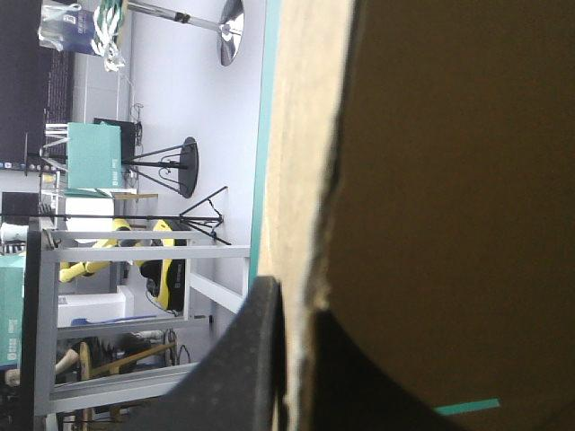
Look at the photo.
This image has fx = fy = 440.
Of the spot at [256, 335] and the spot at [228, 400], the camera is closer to the spot at [228, 400].
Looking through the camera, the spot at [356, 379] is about 2.8 inches away.
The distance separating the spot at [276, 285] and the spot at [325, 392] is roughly 1.6 inches.
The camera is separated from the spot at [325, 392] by 2.7 inches.
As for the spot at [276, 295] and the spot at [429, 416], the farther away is the spot at [276, 295].
